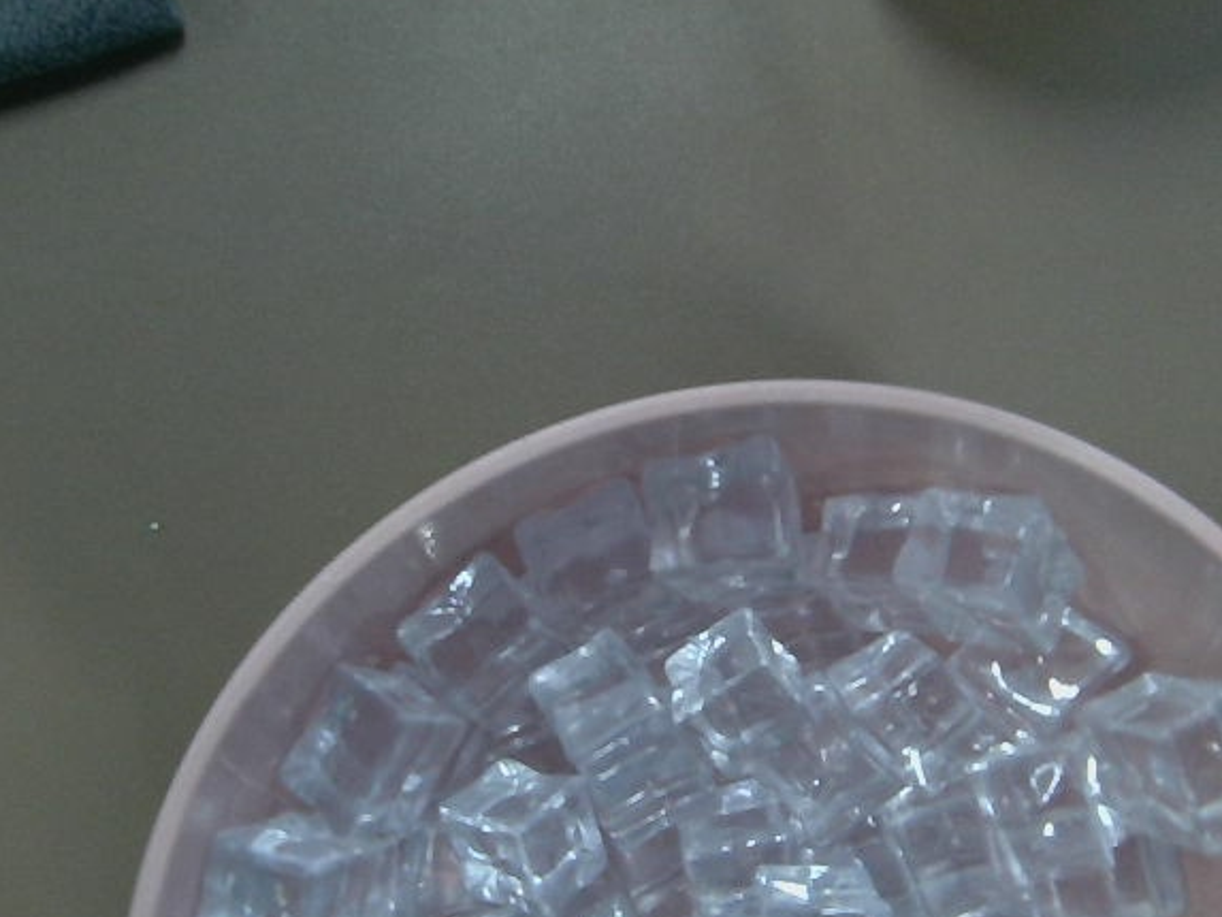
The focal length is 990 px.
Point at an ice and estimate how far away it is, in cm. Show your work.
Position in the image: (521, 826)
Opposite edges: (463, 866), (591, 814)
Size in pixels = √((591 - 463)² + (866 - 814)²) = 138 px
Physical size ≈ 2.7 cm
Depth = focal length × physical size / size in pixels = 990 × 2.7 / 138 = 19.4 cm
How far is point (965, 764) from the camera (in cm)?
19.1
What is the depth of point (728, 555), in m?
0.178
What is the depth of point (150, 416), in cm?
23.9
